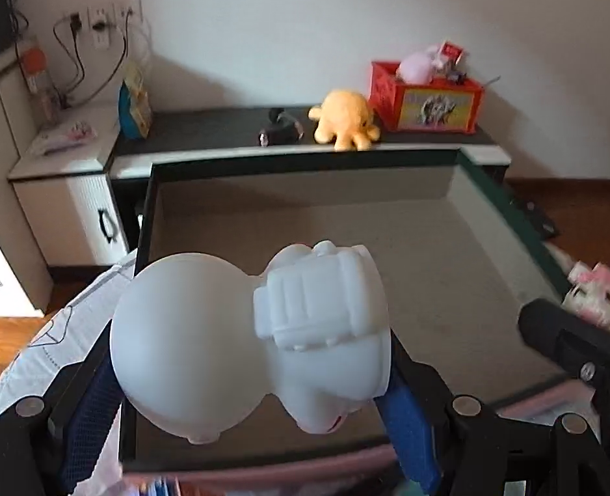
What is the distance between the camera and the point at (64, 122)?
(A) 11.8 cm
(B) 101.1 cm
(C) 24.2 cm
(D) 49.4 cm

(B) 101.1 cm

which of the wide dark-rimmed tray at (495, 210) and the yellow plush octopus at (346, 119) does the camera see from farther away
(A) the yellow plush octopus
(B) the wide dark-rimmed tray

(A) the yellow plush octopus

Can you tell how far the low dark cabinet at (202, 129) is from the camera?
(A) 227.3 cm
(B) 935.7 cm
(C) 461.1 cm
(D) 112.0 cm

(D) 112.0 cm

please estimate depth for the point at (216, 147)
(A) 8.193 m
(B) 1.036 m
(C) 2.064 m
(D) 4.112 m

(B) 1.036 m

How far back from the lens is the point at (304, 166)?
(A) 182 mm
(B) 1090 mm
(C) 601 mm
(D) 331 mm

(D) 331 mm

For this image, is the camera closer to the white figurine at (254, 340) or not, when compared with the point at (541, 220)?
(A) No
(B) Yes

(B) Yes

